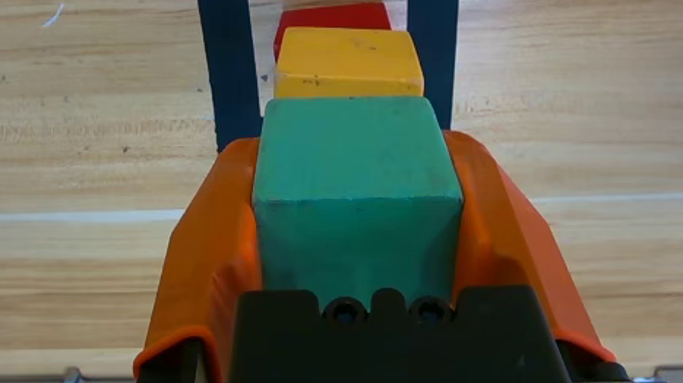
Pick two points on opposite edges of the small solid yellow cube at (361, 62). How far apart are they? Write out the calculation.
Actual size ≈ 4.0 cm
Endpoints: (278, 62), (419, 62)
Size in pixels = 419 - 278 = 141 px
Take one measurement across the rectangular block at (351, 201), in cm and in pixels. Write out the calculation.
Actual size ≈ 4.0 cm
Endpoints: (253, 201), (461, 201)
Size in pixels = 461 - 253 = 208 px
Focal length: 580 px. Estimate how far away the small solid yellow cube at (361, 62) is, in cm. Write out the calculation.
Depth = focal length * actual size / size in pixels = 580 * 4.0 / 141 = 16.5 cm
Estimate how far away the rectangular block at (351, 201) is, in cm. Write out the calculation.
Depth = focal length * actual size / size in pixels = 580 * 4.0 / 208 = 11.2 cm
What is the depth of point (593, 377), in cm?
8.4
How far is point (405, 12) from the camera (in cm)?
22.5
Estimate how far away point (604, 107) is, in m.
0.24
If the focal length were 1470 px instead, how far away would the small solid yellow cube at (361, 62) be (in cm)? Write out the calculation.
Depth = focal length * actual size / size in pixels = 1470 * 4.0 / 141 = 41.7 cm
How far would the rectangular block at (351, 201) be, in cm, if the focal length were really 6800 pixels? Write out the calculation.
Depth = focal length * actual size / size in pixels = 6800 * 4.0 / 208 = 130.8 cm
